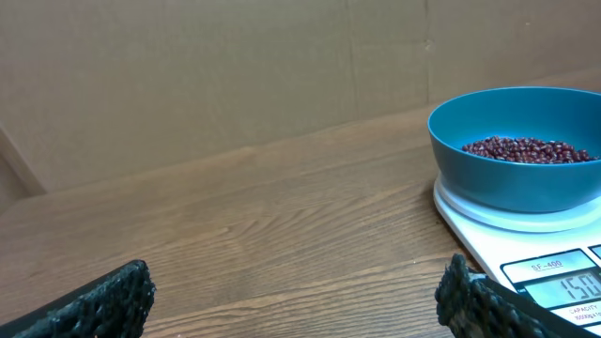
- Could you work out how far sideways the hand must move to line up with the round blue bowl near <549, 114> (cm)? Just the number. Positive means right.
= +27.2
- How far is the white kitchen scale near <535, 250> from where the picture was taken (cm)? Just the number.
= 25.6
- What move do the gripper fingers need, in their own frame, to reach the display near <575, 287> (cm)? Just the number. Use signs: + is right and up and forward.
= +20.6, -10.7, +9.5
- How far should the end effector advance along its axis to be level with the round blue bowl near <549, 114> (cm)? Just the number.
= 25.4
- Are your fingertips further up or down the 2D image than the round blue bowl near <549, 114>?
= down
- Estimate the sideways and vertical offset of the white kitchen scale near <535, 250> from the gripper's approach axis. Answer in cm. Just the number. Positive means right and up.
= +19.9, -10.2
